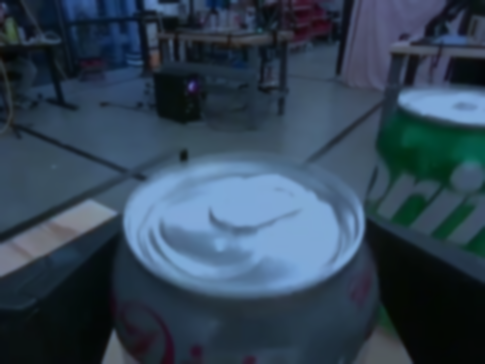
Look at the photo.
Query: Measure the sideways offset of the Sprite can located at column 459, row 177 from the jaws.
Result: 0.080 metres right
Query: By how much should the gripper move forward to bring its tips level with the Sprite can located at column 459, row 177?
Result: Approximately 0.024 metres
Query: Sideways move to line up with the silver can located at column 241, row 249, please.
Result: 0.006 metres left
